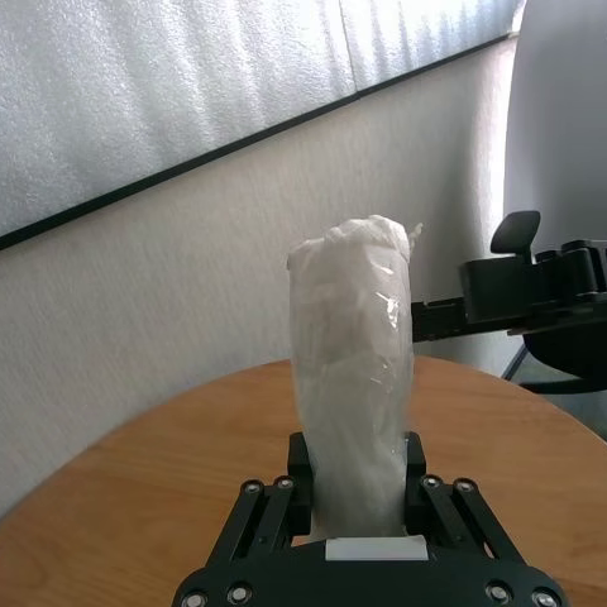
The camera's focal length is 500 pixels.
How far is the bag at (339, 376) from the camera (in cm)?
15.8
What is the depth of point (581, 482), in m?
0.372
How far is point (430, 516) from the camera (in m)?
0.139
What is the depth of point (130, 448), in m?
0.540
